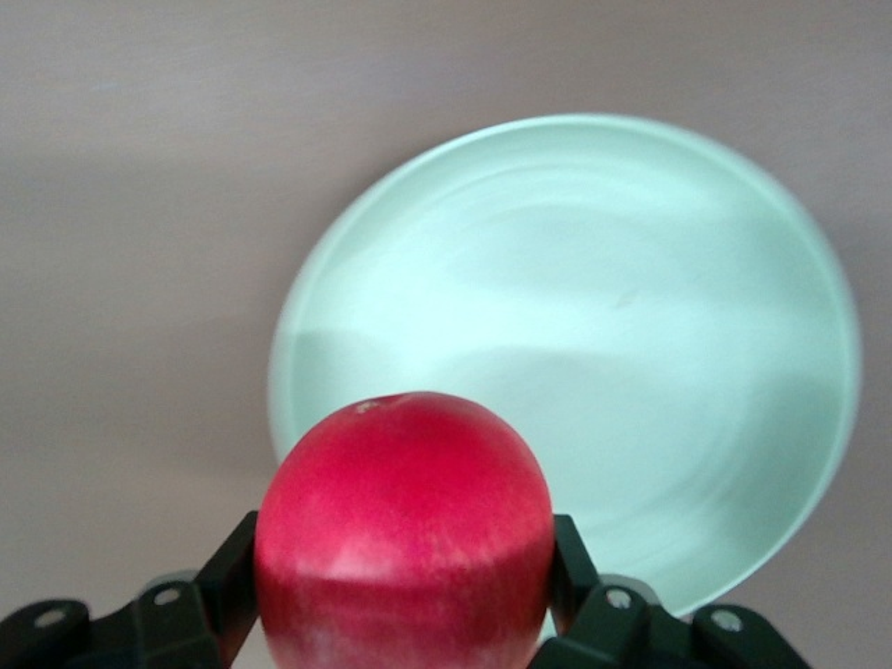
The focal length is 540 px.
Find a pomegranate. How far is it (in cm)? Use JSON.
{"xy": [404, 549], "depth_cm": 10.6}
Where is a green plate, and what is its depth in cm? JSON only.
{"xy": [605, 279], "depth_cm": 22.2}
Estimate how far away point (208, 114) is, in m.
0.213
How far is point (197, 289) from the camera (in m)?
0.236
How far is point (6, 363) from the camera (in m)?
0.251
